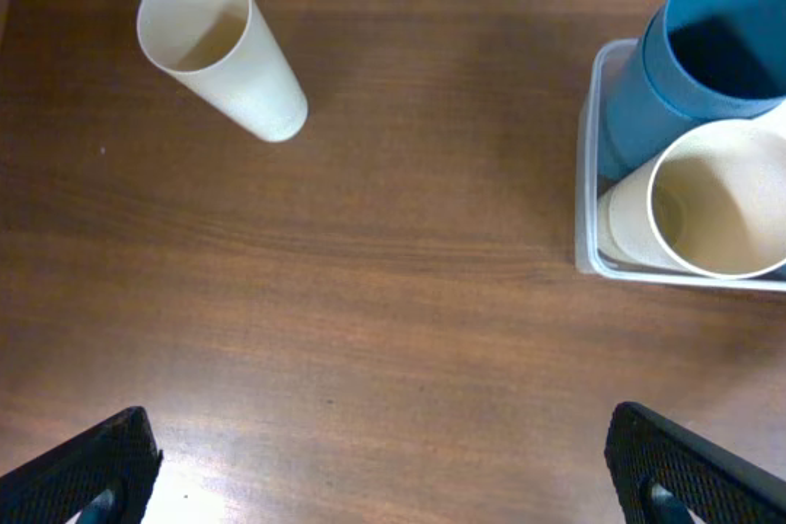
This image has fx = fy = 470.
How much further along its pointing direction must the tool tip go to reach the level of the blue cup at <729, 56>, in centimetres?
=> 27.6 centimetres.
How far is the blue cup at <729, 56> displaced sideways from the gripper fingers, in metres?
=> Right 0.233 metres.
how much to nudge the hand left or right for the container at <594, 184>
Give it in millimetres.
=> Right 157 millimetres.
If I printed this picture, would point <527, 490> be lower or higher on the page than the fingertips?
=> Lower.
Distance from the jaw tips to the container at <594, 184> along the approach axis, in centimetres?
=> 27.4 centimetres.
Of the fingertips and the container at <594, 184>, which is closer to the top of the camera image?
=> The container at <594, 184>.
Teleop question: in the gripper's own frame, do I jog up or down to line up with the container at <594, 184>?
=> Down.
